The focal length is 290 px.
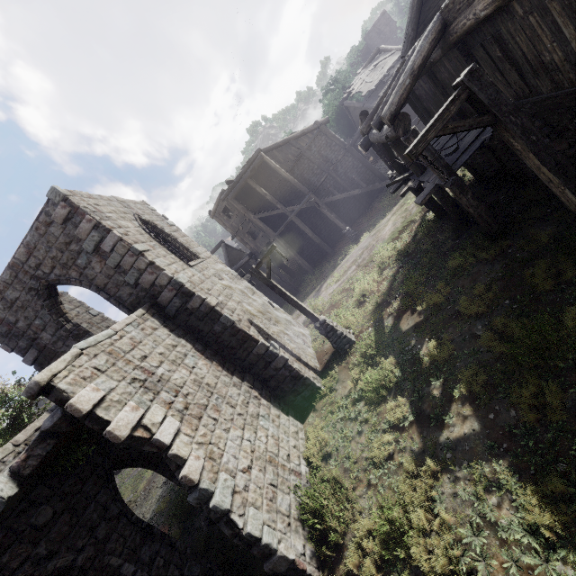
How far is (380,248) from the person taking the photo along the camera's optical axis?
1555cm

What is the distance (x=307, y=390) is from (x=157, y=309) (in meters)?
6.20

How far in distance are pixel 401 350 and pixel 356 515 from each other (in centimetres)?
468

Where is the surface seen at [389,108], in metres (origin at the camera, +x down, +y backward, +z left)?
(-4.87, -7.82, -2.75)

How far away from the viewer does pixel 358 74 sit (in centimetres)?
2542

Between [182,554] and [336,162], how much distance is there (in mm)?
26358

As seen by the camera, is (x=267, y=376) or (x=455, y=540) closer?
(x=455, y=540)

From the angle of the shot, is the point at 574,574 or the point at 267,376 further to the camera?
the point at 267,376

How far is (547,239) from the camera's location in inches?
290

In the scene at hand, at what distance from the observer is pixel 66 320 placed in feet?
33.7

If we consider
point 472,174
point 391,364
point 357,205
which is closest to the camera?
point 391,364

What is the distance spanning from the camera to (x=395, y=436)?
7254 millimetres

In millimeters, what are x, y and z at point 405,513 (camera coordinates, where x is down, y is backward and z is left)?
(4510, -5762, -2350)

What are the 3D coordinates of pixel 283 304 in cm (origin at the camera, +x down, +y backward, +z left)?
(159, -2752, 39)

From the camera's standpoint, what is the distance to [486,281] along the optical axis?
8.30 meters

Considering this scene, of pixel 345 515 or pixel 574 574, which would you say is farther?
pixel 345 515

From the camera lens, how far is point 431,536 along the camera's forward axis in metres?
5.18

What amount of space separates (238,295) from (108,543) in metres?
8.59

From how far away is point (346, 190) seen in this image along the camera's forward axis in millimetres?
25969

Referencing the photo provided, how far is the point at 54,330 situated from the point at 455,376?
1287cm

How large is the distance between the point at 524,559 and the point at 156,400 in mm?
7064

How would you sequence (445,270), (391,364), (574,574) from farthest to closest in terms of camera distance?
(445,270)
(391,364)
(574,574)

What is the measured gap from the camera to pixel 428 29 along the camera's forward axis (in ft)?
23.6
